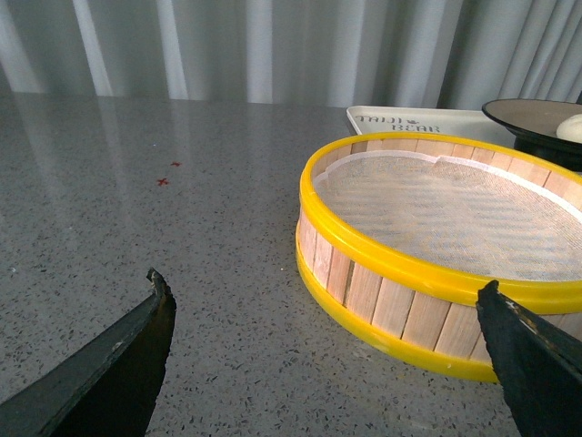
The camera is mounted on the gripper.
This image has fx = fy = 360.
[request] Is the steamer basket seen at (400, 291) more than 5 inches from where the picture was taken?
[reply] Yes.
[request] depth from camera for pixel (399, 332)
(Unit: inches) Roughly is fine. Digits only.
[reply] 8
[request] Distance of pixel (302, 161) from the lens, in inches? Roughly is fine. Digits only.
[reply] 18
[request] What's the additional depth of pixel (45, 87) compared with pixel (334, 411), in inches? Roughly is fine. Digits only.
[reply] 19
[request] I'd like the distance from the camera to pixel (398, 158). (Unit: inches) Roughly is fine. Digits only.
[reply] 14
[request] How far away does pixel (175, 194) sit from the point where this was shot, in inches? Roughly is fine. Digits only.
[reply] 14
[request] How far is it from pixel (132, 155) over to pixel (399, 332), in inches? Roughly is fine. Digits only.
[reply] 15
